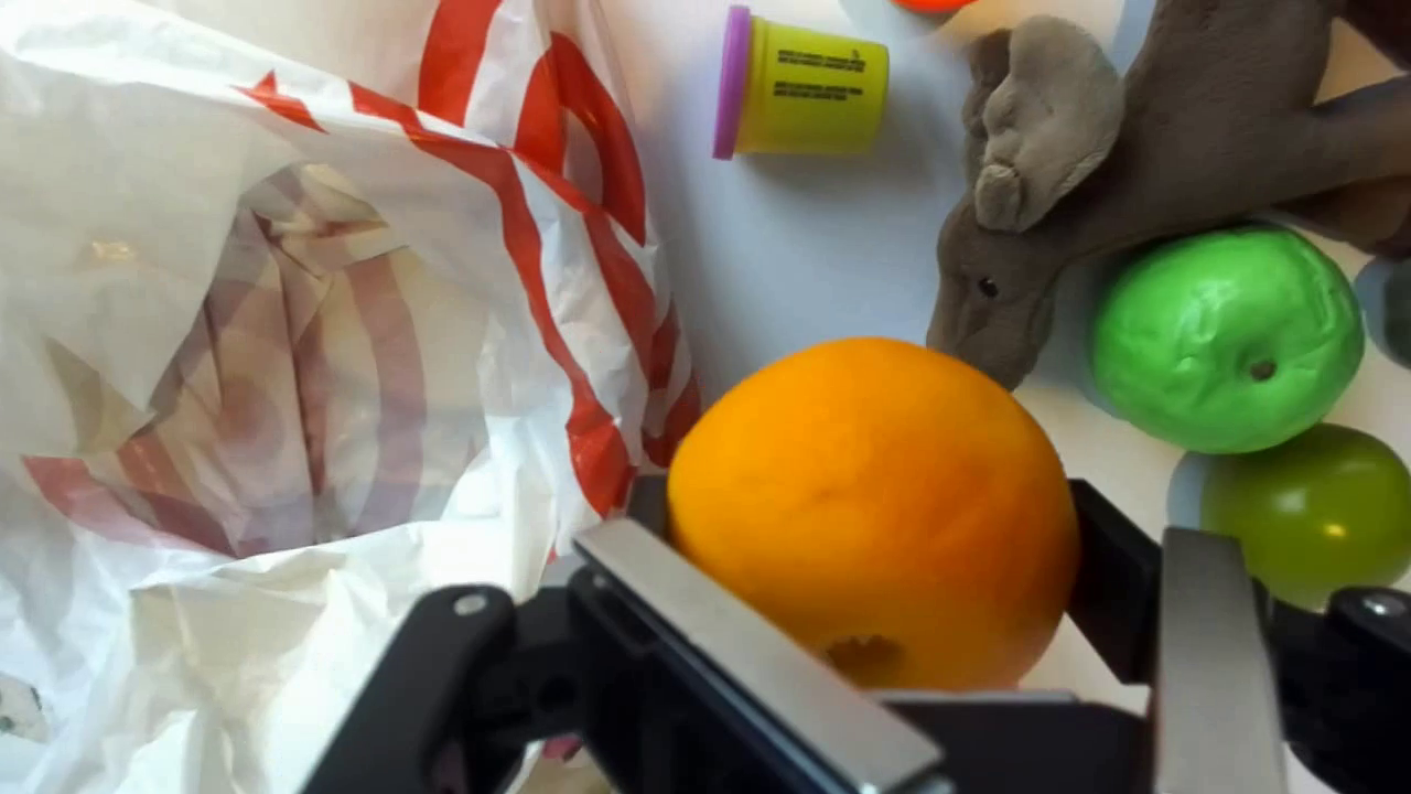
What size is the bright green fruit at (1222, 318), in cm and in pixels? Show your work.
Actual size ≈ 7.4 cm
Edges: (1210, 234), (1243, 451)
Apparent size = √((1243 - 1210)² + (451 - 234)²) = 219 px
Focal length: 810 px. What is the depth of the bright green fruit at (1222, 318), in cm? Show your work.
Distance from the camera = focal length · actual size / apparent size = 810 · 7.4 / 219 = 27.4 cm
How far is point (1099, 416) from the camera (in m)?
0.328
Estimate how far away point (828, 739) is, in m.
0.074
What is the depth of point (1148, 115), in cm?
25.0
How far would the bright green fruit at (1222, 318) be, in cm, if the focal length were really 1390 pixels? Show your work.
Distance from the camera = focal length · actual size / apparent size = 1390 · 7.4 / 219 = 47.0 cm
